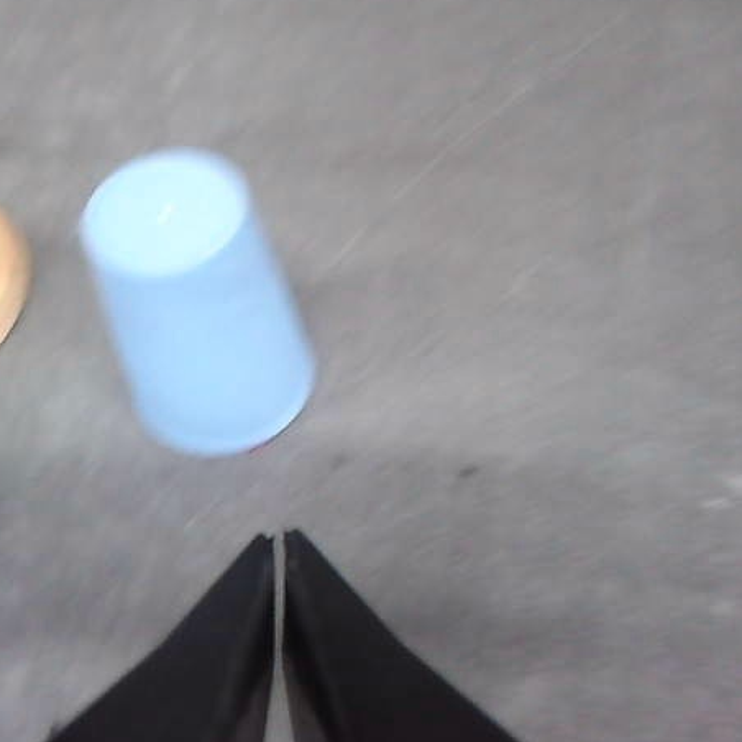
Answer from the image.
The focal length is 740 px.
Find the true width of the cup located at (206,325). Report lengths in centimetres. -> 6.9 cm.
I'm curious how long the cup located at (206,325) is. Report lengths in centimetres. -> 12.7 cm.
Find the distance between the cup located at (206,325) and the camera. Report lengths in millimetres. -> 263 mm.
